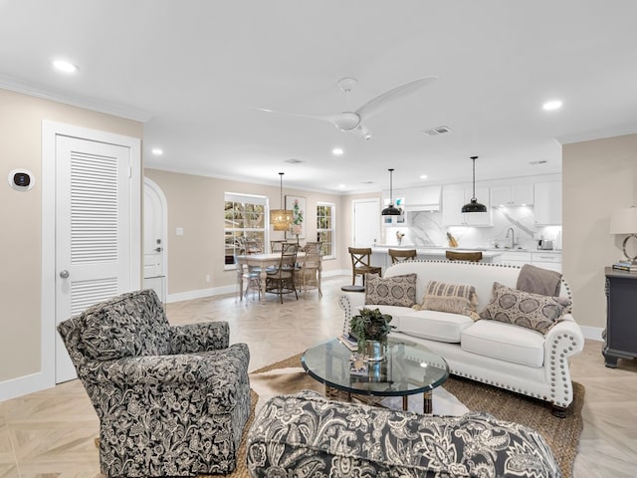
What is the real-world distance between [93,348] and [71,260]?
1682 millimetres

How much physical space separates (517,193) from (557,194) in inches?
26.7

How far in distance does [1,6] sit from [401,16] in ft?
7.06

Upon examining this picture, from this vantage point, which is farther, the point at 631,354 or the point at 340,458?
the point at 631,354

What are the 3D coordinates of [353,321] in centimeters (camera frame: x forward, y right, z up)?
(220, 23, -53)

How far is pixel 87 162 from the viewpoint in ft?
10.0

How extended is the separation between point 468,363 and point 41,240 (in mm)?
3613

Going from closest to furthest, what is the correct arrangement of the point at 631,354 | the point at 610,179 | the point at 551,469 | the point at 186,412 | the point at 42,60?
the point at 551,469 < the point at 186,412 < the point at 42,60 < the point at 631,354 < the point at 610,179

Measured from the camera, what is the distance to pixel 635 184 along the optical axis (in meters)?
3.80

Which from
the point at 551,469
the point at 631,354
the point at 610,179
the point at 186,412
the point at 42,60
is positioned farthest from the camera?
the point at 610,179

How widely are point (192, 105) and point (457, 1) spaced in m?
2.37

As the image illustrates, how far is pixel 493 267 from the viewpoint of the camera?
11.0ft

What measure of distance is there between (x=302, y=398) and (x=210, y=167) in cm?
601

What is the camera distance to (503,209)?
725cm

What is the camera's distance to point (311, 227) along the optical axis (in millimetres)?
8938

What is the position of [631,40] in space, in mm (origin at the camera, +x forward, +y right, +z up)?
(2131, 1945, 1234)

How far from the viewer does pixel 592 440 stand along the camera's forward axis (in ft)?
6.85

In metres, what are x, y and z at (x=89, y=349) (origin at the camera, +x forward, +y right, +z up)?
(1.70, -1.13, -0.54)

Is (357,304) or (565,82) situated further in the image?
(357,304)

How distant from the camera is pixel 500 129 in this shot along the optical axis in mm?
3990

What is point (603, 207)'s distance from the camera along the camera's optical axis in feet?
13.0

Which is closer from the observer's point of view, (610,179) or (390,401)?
(390,401)

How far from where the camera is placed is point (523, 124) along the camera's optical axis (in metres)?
3.80
